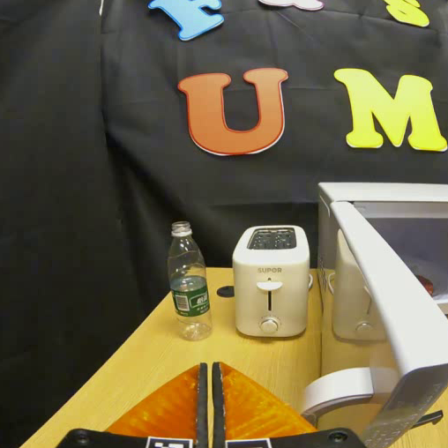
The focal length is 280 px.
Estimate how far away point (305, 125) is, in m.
0.665
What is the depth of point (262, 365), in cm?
36.2
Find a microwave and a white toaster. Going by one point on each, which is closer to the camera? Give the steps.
Microwave: at (387, 372), depth ≈ 8.6 cm
White toaster: at (270, 253), depth ≈ 39.7 cm
Compare the depths: 8.6 < 39.7
Closer: microwave
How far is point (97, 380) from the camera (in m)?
0.331
